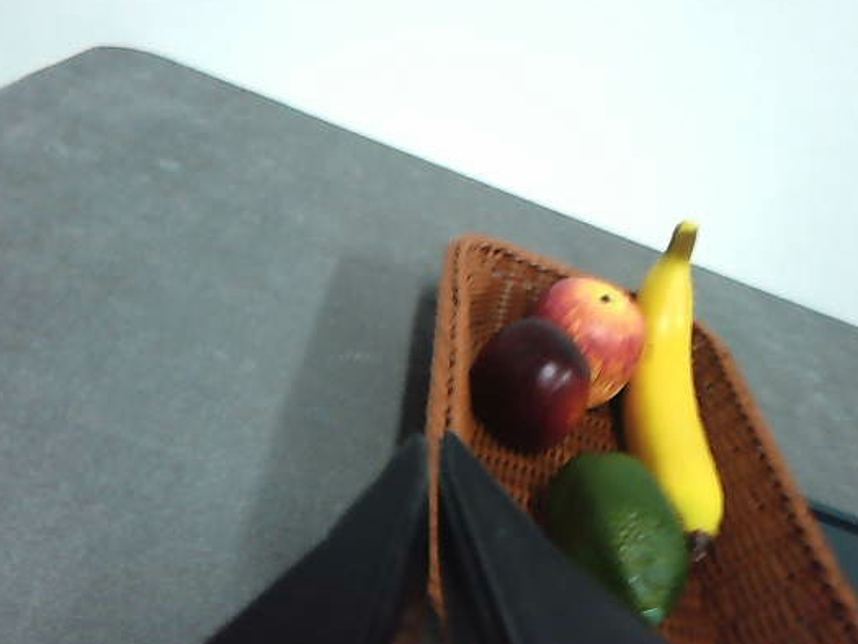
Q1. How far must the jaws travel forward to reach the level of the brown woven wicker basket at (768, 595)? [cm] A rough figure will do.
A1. Looks like 17 cm.

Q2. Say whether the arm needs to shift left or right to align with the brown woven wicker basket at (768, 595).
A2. Confirmed: right.

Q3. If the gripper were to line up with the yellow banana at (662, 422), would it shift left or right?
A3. Pretty sure it's right.

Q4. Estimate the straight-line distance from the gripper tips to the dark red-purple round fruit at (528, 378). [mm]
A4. I'd put it at 259 mm.

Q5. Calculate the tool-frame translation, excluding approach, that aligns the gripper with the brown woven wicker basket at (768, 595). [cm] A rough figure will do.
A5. To line the gripper up with the brown woven wicker basket at (768, 595) in its own frame, it should move 15 cm to the right and 19 cm down.

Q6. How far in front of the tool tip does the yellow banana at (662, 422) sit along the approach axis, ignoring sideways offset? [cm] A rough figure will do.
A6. 25 cm or so.

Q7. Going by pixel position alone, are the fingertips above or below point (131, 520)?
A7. The fingertips appear above point (131, 520) in the picture.

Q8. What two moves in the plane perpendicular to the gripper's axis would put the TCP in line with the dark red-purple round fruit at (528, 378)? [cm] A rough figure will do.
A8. It's 5 cm to the right and 11 cm down in the gripper's frame.

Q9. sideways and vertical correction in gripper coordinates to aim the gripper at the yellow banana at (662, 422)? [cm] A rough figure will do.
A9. Aligning the claw with the yellow banana at (662, 422) in the gripper's own frame takes 13 cm to the right and 15 cm down.

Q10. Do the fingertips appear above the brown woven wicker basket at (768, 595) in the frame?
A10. Yes.

